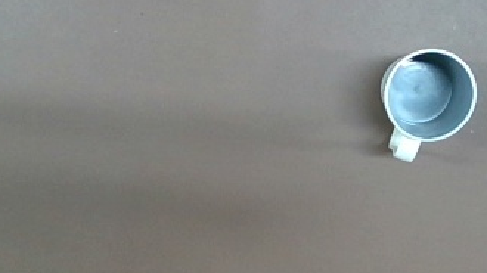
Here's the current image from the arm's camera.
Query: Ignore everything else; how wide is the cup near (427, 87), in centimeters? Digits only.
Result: 9.8
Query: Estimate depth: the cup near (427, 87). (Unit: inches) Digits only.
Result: 23.9
